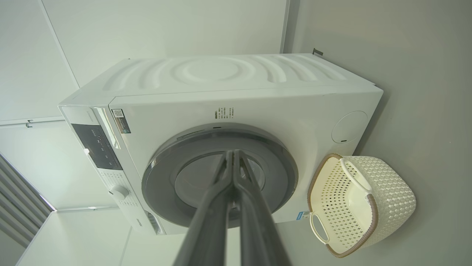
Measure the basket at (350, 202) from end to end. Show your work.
Real size ≈ 30.9 cm
Opposite edges: (315, 235), (389, 166)
Apparent size = sqrt((389 - 315)^2 + (235 - 166)^2) = 101 px
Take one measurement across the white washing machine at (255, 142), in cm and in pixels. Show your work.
Real size ≈ 75.2 cm
Opposite edges: (84, 149), (359, 138)
Apparent size = sqrt((359 - 84)^2 + (149 - 138)^2) = 275 px
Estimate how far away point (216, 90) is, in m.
0.44
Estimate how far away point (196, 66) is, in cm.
58.9
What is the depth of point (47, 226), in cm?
128.8
